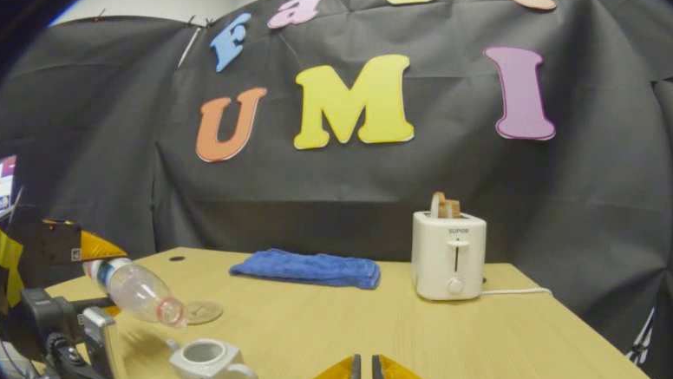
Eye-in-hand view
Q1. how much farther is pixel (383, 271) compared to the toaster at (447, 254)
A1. 206 millimeters

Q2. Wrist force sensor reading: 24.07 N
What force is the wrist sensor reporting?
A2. The wrist sensor is reporting 24.07 N.

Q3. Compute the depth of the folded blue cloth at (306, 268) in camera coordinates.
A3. 611 millimeters

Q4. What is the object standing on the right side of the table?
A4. It is a toaster with bread sticking out of the top.

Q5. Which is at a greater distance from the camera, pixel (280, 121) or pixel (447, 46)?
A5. Pixel (280, 121)

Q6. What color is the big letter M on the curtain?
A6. Yellow

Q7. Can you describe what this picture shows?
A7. A robot gripper holds a clear plastic bottle over a wooden table with household items on it, in front of a black curtain decorated with colorful letters.

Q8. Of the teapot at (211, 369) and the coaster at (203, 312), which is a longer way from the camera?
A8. The coaster

